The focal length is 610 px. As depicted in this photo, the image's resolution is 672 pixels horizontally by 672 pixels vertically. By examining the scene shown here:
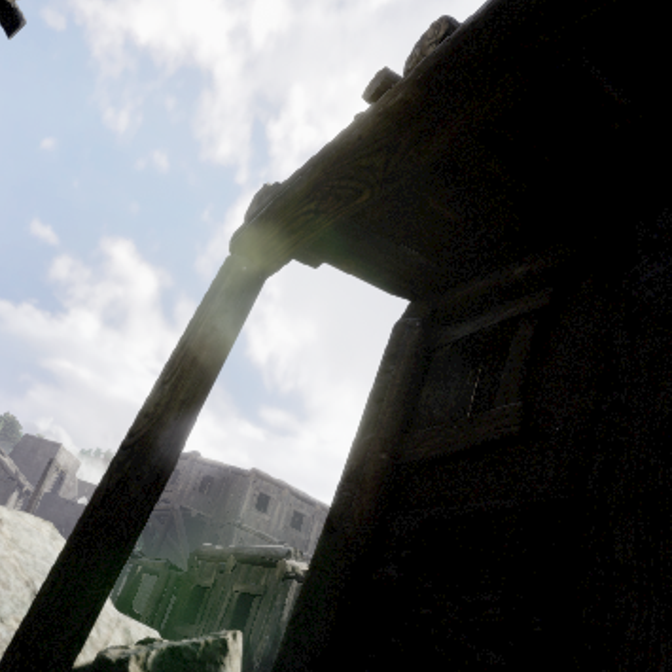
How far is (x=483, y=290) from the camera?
19.7ft

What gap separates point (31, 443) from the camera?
54350mm

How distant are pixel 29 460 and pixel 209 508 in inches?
1245

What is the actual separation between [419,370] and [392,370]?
0.82 feet

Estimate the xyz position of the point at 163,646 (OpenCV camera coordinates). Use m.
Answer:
(-2.38, 4.32, 8.15)

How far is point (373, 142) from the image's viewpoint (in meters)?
4.05

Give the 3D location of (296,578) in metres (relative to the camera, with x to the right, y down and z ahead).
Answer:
(-0.87, 5.20, 13.05)

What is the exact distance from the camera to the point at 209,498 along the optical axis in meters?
31.3

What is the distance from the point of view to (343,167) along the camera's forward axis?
14.0 ft

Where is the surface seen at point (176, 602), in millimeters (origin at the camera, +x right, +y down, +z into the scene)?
(-4223, 7131, 15709)

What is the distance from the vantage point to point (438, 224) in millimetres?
5910

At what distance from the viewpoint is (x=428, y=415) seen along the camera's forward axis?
220 inches

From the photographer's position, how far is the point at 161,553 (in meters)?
32.9

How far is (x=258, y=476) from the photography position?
1224 inches
